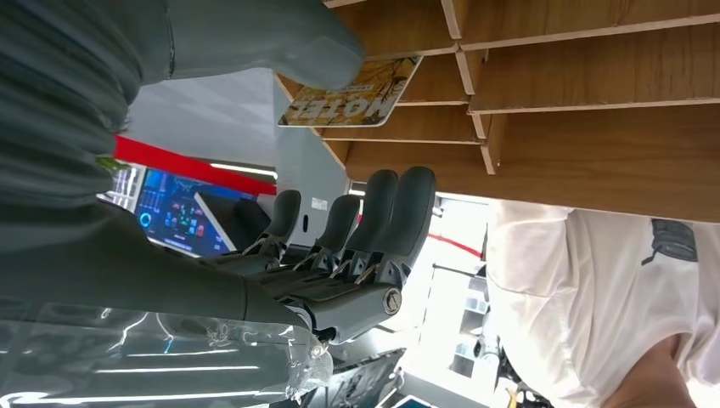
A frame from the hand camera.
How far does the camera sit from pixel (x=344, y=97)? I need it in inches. 5.6 inches
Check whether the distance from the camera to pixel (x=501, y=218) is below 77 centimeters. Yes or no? yes
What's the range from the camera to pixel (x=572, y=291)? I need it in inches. 16.8 inches
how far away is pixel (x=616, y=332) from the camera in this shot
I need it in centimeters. 44.0 centimeters
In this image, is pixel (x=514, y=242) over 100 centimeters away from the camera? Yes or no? no
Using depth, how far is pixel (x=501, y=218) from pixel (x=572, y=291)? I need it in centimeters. 11.7 centimeters
